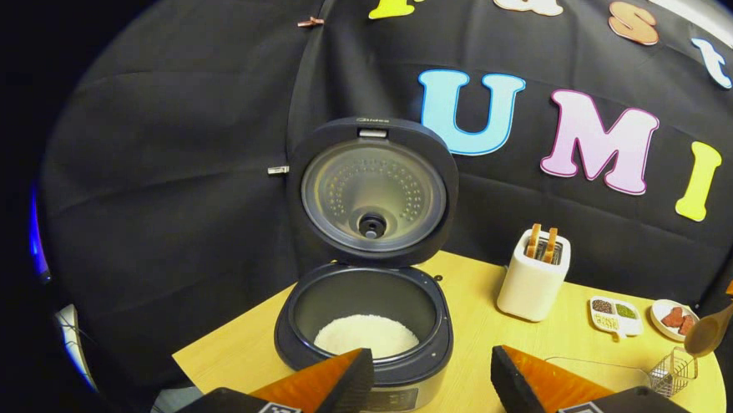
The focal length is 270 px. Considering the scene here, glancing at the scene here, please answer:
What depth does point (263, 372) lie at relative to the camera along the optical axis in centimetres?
35.2

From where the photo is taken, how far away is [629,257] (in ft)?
1.634

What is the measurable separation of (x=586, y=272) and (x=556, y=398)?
2.637 ft

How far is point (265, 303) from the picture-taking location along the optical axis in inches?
21.57

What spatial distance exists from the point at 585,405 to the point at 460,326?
1.580 feet

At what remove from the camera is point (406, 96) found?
2.598ft

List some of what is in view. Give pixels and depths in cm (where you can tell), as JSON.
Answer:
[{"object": "wire chopstick holder", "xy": [670, 371]}, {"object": "rice cooker", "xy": [416, 369], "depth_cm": 23.6}, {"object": "white toaster", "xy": [533, 280], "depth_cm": 42.4}, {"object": "wooden spoon", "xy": [709, 332]}, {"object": "clear container", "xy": [592, 371]}]

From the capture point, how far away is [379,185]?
0.366 metres

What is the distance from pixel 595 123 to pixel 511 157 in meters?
0.292

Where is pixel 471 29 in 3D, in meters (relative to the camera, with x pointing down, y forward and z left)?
(-0.660, 0.631, -0.276)

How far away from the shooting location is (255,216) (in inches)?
36.63

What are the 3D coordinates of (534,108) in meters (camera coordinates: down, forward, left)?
(-0.336, 0.601, -0.450)

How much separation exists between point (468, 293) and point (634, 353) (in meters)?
0.456

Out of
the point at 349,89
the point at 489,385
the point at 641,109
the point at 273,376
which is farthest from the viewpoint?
the point at 349,89

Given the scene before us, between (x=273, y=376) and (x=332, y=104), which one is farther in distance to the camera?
(x=332, y=104)

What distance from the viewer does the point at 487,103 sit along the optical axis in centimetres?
67.0

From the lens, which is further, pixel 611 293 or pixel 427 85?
pixel 427 85

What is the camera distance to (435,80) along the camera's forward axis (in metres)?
0.734
